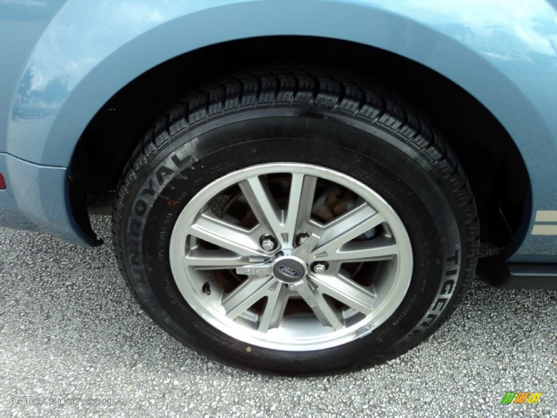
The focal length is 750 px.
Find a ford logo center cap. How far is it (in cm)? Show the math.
Position in the image: (289, 269)
Opposite edges: (273, 269), (305, 270)
Apparent size = √((305 - 273)² + (270 - 269)²) = 32 px
Real size ≈ 6.2 cm
Distance = focal length · real size / apparent size = 750 · 6.2 / 32 = 145.3 cm
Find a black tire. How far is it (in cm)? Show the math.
Position in the image: (310, 139)
Opposite edges: (121, 181), (477, 223)
Apparent size = √((477 - 121)² + (223 - 181)²) = 358 px
Real size ≈ 62.8 cm
Distance = focal length · real size / apparent size = 750 · 62.8 / 358 = 131.6 cm
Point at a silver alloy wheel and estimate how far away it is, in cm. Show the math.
Position in the image: (286, 268)
Opposite edges: (171, 246), (412, 271)
Apparent size = √((412 - 171)² + (271 - 246)²) = 242 px
Real size ≈ 46.1 cm
Distance = focal length · real size / apparent size = 750 · 46.1 / 242 = 142.9 cm
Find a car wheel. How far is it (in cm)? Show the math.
Position in the image: (297, 223)
Opposite edges: (116, 204), (478, 243)
Apparent size = √((478 - 116)² + (243 - 204)²) = 364 px
Real size ≈ 66.7 cm
Distance = focal length · real size / apparent size = 750 · 66.7 / 364 = 137.4 cm
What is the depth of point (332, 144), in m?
1.279
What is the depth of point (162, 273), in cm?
142.1
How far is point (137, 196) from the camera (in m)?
1.346
